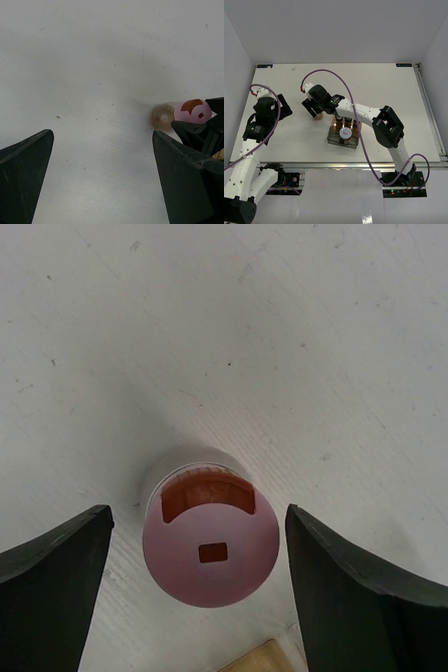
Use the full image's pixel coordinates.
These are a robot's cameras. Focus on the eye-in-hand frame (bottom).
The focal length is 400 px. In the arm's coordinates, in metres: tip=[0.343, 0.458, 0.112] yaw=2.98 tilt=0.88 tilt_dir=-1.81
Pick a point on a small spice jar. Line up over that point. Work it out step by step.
Small spice jar: at (210, 546)
Where the gripper would land: (197, 515)
Gap right in the image ~ 0.003 m
Gap up in the image ~ -0.009 m
Image right, in the arm's axes = (cos(yaw), sin(yaw)) = (cos(2.98), sin(2.98)) = (-0.987, 0.161)
Image up, in the arm's axes = (-sin(yaw), cos(yaw)) = (-0.161, -0.987)
Move = gap right * image right + gap up * image up = 0.003 * (-0.987, 0.161) + (-0.009) * (-0.161, -0.987) = (-0.002, 0.009) m
Target = tip + move = (0.343, 0.458) + (-0.002, 0.009) = (0.341, 0.467) m
Distance to move = sqrt((-0.002)**2 + 0.009**2) = 0.009 m
Lined up to begin with (within 0.02 m)? 0.009 < 0.02, so yes
